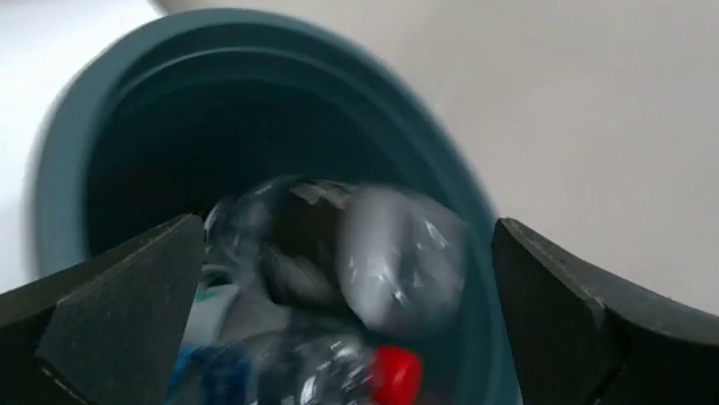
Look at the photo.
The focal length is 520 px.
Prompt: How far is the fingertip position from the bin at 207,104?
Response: 5.3 inches.

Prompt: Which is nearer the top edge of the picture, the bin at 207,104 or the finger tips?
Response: The bin at 207,104.

